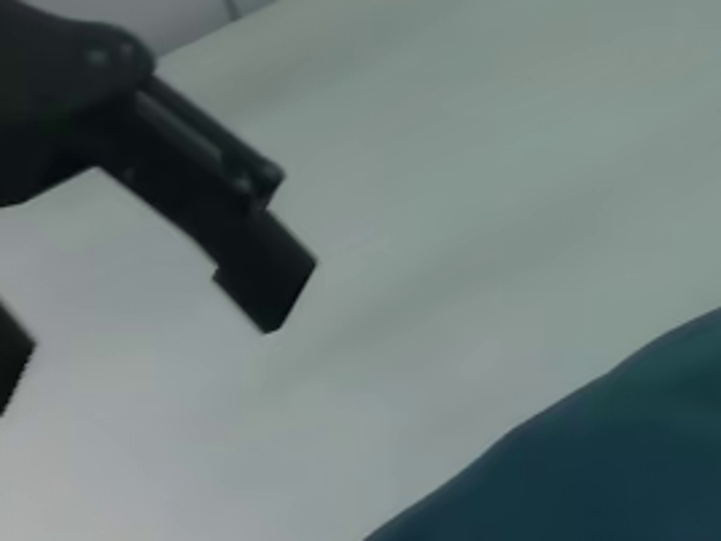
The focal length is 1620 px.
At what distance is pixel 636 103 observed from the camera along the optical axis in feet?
2.129

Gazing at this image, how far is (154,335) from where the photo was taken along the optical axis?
638 mm

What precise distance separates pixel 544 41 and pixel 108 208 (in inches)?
8.27

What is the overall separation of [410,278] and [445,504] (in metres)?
0.140

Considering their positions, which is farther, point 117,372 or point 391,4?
point 391,4

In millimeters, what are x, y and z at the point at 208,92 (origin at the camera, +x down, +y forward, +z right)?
(-87, 800, -74)

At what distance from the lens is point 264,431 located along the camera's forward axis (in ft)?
1.823

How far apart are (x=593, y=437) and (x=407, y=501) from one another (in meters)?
0.061

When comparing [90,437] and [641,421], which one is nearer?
[641,421]

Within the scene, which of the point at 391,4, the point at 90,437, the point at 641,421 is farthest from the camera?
the point at 391,4

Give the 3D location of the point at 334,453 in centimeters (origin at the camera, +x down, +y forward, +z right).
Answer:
(5.9, 53.1, -0.8)

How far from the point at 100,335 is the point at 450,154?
157 mm

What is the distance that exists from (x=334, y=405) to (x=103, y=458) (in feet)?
0.278

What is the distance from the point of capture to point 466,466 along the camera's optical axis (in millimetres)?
492

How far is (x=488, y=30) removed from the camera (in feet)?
2.486

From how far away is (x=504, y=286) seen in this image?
0.572m

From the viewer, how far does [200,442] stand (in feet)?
1.847

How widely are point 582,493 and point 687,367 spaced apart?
5.6cm

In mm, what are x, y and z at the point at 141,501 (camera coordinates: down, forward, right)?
(75, 548, -71)

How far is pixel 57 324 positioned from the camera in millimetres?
672

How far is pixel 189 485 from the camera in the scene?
545 millimetres

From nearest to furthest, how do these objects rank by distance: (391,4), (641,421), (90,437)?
(641,421) → (90,437) → (391,4)
